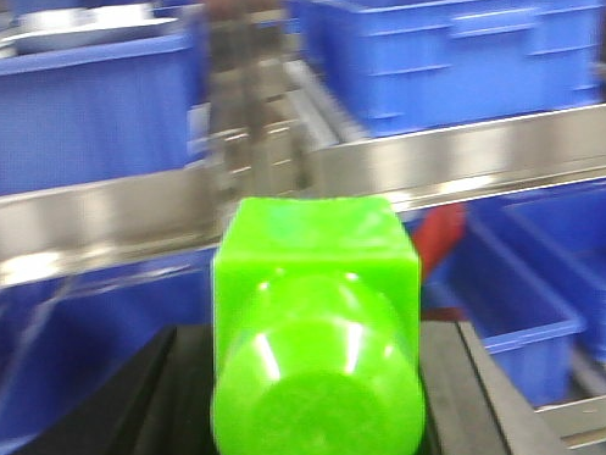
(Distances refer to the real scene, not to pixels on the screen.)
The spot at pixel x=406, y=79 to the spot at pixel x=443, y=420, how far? 71 centimeters
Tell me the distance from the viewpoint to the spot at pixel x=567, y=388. 111 centimeters
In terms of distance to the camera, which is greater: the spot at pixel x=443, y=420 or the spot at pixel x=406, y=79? the spot at pixel x=406, y=79
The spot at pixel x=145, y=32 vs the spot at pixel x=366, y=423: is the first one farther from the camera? yes
